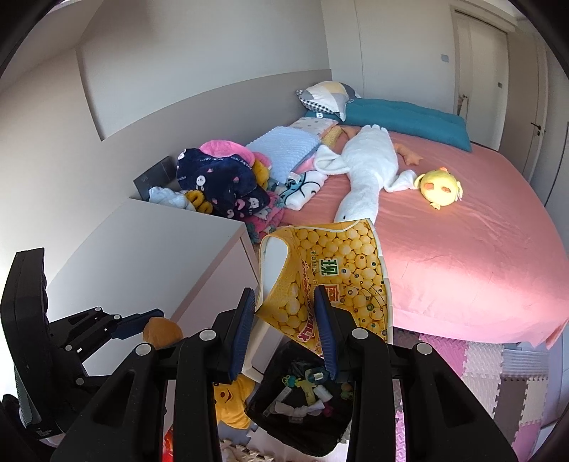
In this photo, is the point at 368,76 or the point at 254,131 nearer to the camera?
the point at 254,131

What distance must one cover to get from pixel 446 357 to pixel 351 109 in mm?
1750

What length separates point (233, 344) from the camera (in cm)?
7.5

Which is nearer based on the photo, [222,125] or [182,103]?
[182,103]

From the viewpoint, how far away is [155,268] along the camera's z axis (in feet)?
1.090

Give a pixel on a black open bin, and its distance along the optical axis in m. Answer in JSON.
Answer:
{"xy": [302, 415], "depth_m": 0.632}

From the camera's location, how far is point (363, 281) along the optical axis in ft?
0.402

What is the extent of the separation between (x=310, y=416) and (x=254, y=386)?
0.941ft

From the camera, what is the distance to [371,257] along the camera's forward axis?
0.129 meters

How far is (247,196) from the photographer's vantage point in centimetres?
63.9

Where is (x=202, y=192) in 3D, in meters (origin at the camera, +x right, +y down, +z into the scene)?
(-0.246, -0.139, 0.609)

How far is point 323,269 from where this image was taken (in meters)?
0.129

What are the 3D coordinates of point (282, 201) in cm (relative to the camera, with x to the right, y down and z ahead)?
(-0.6, -13.6, 78.5)

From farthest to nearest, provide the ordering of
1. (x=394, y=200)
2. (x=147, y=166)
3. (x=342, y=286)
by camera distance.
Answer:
(x=394, y=200), (x=147, y=166), (x=342, y=286)

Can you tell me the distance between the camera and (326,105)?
141.7 centimetres

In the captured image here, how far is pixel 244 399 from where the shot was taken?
28.72 inches

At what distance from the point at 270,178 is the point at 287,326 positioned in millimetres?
752

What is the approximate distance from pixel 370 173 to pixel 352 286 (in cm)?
77.5
